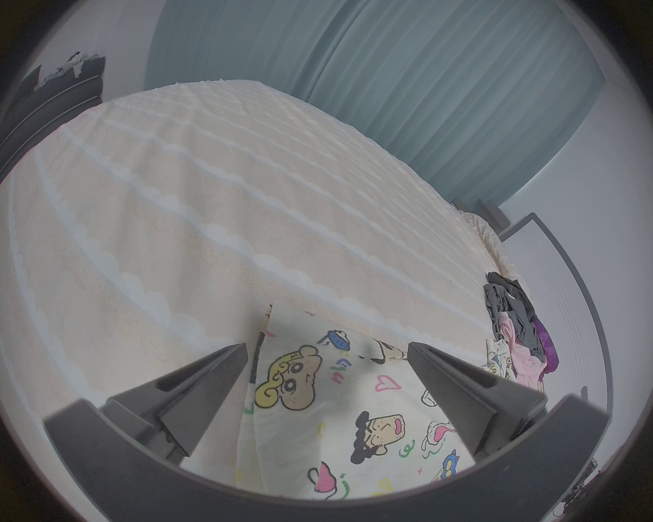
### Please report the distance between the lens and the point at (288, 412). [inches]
Approximately 3.4 in.

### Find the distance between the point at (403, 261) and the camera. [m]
Approximately 0.252 m.

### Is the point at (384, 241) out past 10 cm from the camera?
Yes.

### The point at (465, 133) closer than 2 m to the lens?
Yes.

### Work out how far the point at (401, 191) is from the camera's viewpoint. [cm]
Approximately 46.9 cm.

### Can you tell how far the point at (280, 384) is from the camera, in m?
Approximately 0.095 m.

